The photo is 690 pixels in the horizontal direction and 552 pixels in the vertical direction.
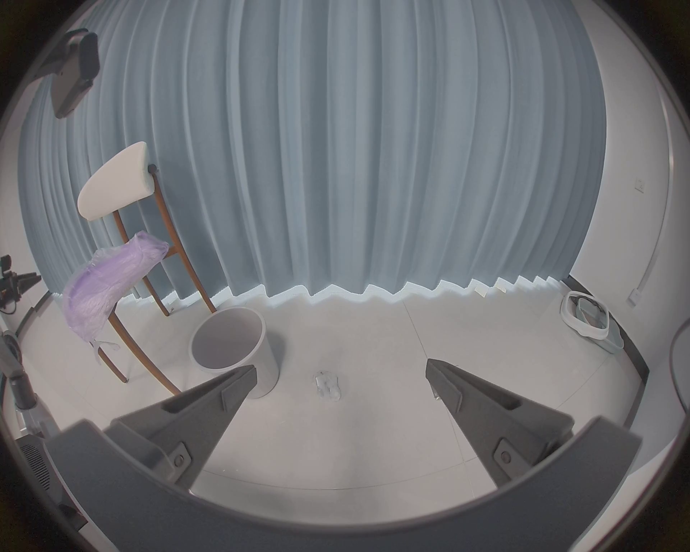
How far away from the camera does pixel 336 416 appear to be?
0.474m

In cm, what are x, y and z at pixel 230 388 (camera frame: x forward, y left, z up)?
(6.8, 5.1, -5.0)

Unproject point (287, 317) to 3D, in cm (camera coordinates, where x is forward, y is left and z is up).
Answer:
(81.4, 25.9, -18.1)

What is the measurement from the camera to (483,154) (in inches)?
21.05

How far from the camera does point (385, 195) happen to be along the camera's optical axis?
0.666 m

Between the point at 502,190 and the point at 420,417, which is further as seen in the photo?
the point at 502,190

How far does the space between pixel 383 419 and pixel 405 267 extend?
626 mm

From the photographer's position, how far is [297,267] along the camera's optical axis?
879mm

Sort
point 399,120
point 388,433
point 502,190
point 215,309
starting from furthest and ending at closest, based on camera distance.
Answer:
point 215,309, point 502,190, point 399,120, point 388,433

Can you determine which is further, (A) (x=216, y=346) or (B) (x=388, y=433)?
(A) (x=216, y=346)

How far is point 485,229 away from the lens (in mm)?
701

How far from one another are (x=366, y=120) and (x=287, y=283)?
766 millimetres

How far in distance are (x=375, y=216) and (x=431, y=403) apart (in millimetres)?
692

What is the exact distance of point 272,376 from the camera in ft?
1.724

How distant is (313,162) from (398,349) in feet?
2.457

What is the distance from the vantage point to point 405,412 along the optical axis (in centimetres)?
47.2

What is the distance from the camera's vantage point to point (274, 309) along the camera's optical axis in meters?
0.851

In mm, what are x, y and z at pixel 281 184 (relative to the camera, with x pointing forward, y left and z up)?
(668, 247, 369)

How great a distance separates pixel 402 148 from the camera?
0.555m

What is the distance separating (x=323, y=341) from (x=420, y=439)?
1.561 ft

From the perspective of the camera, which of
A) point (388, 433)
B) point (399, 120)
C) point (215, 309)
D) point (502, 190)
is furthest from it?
point (215, 309)

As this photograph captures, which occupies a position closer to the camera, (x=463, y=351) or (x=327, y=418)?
(x=327, y=418)

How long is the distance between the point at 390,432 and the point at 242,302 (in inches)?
34.32
